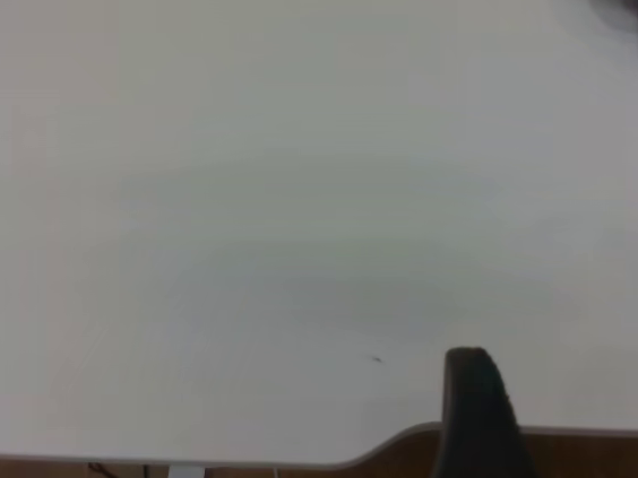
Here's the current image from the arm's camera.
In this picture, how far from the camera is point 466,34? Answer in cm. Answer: Close to 50.4 cm.
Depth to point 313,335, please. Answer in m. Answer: It's roughly 0.392 m from the lens.
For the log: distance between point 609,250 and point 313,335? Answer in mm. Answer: Straight line: 182 mm.
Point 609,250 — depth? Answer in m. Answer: It's roughly 0.409 m from the lens.
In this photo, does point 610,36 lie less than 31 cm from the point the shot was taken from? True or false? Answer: False.
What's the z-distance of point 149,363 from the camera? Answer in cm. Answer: Roughly 38.9 cm.
